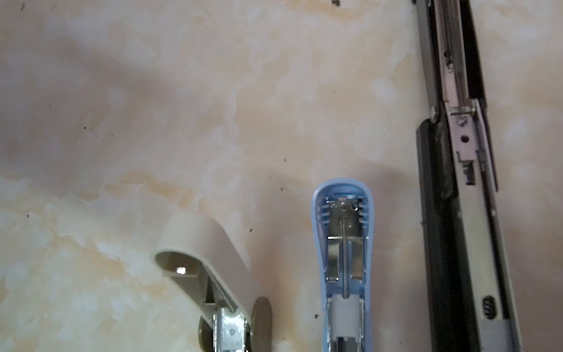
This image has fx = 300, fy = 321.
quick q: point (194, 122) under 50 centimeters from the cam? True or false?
True
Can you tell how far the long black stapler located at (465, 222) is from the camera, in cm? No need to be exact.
Around 12 centimeters
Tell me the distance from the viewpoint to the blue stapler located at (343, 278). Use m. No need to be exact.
Around 0.13 meters
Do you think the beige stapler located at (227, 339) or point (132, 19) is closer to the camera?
The beige stapler located at (227, 339)
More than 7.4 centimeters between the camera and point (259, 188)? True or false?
True
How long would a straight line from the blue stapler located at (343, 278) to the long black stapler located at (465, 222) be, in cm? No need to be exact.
Around 6 centimeters
